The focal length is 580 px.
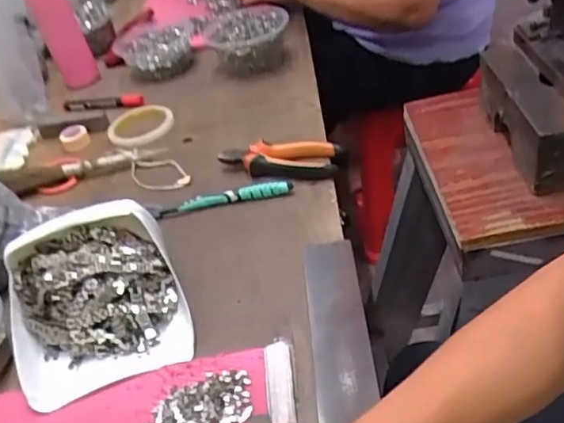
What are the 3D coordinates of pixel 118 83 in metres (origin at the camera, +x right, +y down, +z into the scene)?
(-0.295, -0.230, 1.070)

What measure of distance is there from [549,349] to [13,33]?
90.4 cm

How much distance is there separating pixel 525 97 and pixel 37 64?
766 millimetres

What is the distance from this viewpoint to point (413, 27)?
43.92 inches

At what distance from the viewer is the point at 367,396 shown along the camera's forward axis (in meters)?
0.45

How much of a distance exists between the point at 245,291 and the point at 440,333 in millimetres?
282

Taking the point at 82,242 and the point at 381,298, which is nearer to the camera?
the point at 82,242

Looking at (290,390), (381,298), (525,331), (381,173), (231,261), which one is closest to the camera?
(525,331)

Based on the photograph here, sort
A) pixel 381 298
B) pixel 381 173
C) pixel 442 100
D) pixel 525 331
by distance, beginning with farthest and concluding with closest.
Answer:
pixel 381 173 → pixel 381 298 → pixel 442 100 → pixel 525 331

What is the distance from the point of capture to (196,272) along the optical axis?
59.2cm

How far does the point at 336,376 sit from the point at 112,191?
0.44 m

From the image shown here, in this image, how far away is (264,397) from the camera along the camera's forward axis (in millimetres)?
457

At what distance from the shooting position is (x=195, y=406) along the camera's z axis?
451 mm

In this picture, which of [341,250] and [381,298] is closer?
[341,250]

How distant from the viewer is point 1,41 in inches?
36.20

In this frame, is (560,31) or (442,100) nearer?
(560,31)

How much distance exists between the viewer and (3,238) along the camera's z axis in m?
0.61

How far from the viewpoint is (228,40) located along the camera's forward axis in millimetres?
938

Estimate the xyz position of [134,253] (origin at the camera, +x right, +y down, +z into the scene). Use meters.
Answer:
(-0.143, 0.041, 0.567)

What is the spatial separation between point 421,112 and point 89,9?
63.3 cm

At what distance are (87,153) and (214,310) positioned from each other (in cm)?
44.2

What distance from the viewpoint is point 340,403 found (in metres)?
0.44

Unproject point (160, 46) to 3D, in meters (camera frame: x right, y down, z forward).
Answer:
(-0.202, -0.274, 0.987)
